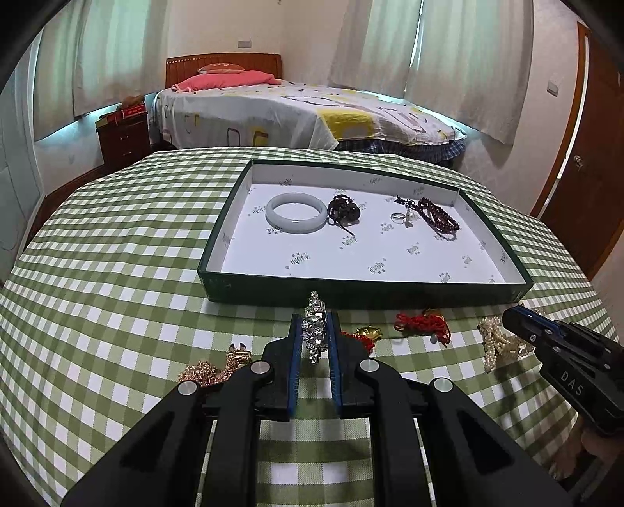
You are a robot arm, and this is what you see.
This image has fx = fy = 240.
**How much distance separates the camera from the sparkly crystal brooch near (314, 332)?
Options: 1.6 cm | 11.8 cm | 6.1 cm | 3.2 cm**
11.8 cm

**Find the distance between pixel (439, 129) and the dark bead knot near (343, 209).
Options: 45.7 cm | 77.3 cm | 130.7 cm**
130.7 cm

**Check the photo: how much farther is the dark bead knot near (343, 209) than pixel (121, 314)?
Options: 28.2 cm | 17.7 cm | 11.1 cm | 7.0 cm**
11.1 cm

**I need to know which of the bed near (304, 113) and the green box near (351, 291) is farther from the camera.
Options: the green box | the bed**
the bed

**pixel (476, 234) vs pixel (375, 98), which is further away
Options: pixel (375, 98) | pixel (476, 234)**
pixel (375, 98)

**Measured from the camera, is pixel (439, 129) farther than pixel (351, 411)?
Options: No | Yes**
Yes

